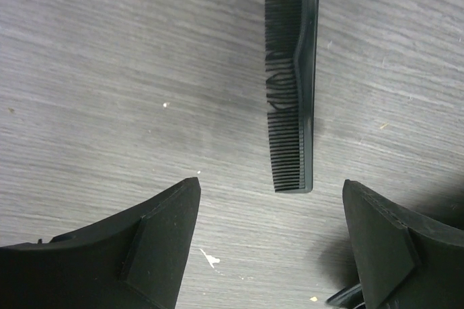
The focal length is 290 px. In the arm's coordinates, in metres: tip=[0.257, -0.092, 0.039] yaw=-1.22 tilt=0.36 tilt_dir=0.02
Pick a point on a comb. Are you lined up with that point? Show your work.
Comb: pixel (291, 89)
Spot straight below the gripper: (264, 156)
Gap right in the image ~ 0.015 m
Gap up in the image ~ 0.042 m
Image right, in the arm's axes = (cos(yaw), sin(yaw)) = (cos(-1.22), sin(-1.22)) = (0.344, -0.939)
Image up, in the arm's axes = (-sin(yaw), cos(yaw)) = (0.939, 0.344)
Move = gap right * image right + gap up * image up = 0.015 * (0.344, -0.939) + 0.042 * (0.939, 0.344) = (0.045, 0.000) m
Goal = tip + move = (0.257, -0.092) + (0.045, 0.000) = (0.302, -0.092) m
Length of the move = sqrt(0.045**2 + 0.000**2) = 0.045 m
Lined up (within 0.02 m)? 0.045 >= 0.02, so no
